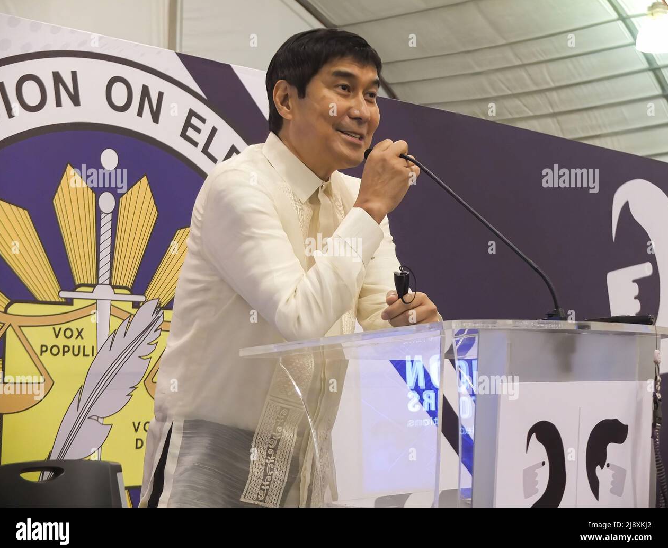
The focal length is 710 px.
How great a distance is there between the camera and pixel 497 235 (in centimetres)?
128

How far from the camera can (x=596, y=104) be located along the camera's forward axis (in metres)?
8.56

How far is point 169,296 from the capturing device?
98.8 inches

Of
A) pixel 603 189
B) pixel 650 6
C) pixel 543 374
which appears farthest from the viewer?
pixel 650 6

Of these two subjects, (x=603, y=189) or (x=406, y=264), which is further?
(x=603, y=189)

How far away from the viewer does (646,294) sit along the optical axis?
416 cm

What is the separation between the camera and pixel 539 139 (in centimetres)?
371

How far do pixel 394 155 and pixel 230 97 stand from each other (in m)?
1.38

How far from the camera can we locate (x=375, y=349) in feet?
3.84

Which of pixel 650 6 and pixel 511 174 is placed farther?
pixel 650 6

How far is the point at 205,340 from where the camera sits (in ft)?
4.92

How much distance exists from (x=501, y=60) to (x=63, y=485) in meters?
7.18

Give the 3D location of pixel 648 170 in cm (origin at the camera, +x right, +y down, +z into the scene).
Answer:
(185, -61, 420)

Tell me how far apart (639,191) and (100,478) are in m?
3.60

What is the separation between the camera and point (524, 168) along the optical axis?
3.65 m

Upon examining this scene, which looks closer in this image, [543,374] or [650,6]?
[543,374]

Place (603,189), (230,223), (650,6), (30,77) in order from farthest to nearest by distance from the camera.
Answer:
(650,6) > (603,189) > (30,77) > (230,223)

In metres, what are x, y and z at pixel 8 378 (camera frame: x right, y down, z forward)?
(-1.00, 0.32, 2.21)

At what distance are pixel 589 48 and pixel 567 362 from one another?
7.63m

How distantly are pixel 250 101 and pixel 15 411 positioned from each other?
4.54 ft

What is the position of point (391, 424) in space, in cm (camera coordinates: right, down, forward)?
(9, 25, 117)

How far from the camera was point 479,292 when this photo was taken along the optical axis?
3.45 metres

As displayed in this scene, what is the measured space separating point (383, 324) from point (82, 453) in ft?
3.90
